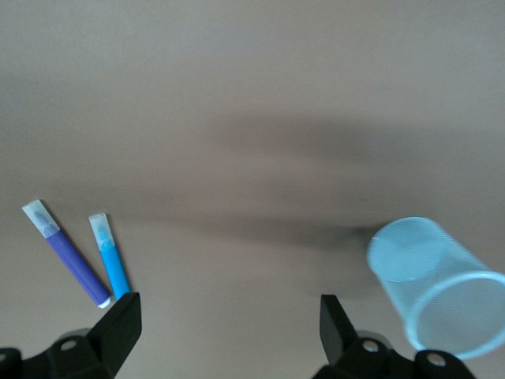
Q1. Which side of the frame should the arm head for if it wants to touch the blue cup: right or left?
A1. Right.

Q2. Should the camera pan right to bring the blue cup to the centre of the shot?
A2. Yes.

